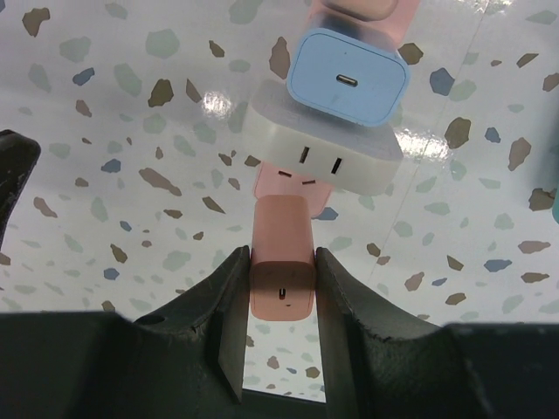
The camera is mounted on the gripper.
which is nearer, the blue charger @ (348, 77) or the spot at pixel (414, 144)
the blue charger @ (348, 77)

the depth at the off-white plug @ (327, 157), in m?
0.126 m

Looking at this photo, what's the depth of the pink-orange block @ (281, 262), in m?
0.132 m

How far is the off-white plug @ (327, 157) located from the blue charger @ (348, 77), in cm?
3.0 cm

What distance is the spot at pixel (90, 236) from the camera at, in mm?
266 mm

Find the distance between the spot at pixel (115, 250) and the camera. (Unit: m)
0.272 m

